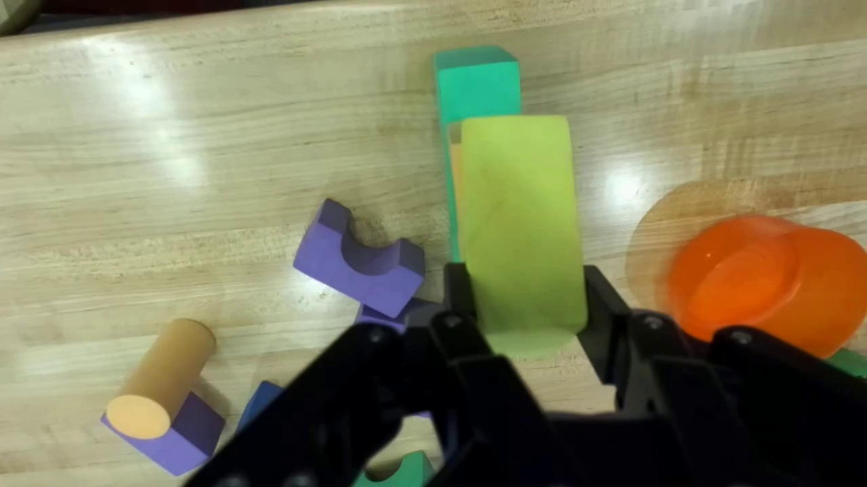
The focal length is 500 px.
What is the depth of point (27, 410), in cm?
40.7
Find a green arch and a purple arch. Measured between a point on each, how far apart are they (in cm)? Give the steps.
Green arch: at (479, 88), depth ~ 22.2 cm
Purple arch: at (362, 260), depth ~ 32.5 cm
Offset across the image ~ 10.4 cm
Depth offset = 32.5 - 22.2 = 10.3 cm
Distance = sqrt(offset across the image**2 + depth offset**2) = sqrt(10.4**2 + 10.3**2) = 14.6 cm
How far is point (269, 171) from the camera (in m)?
0.32
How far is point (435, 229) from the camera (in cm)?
33.9
